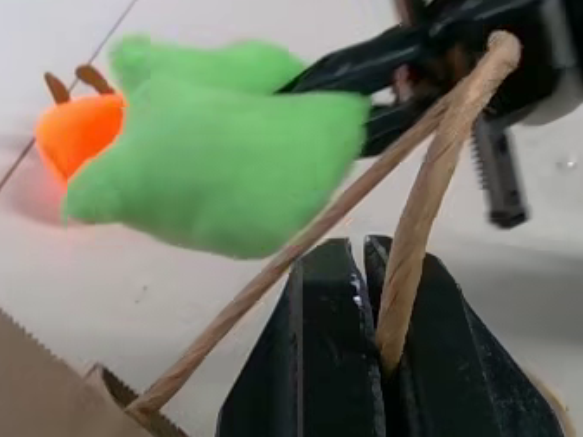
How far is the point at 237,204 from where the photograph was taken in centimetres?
18.2

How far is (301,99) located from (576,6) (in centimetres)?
8.7

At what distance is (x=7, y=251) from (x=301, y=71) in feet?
0.677

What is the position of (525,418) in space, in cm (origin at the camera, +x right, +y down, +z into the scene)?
(2.2, 1.9, 6.3)

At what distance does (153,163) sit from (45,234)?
207 mm

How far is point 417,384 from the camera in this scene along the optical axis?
62 millimetres

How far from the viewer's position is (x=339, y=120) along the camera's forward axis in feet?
0.642

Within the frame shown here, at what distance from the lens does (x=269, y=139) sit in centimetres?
18.4

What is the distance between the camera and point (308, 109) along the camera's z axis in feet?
0.636

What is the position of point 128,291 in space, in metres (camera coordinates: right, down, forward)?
(-0.082, 0.037, 0.340)

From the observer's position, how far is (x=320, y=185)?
0.187 metres

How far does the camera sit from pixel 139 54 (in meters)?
0.215

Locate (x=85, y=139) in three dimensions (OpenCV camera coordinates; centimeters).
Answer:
(-11.1, -4.3, 36.6)

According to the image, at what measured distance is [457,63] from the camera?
0.219m

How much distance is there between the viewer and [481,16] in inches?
8.31

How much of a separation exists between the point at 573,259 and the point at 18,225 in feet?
1.040
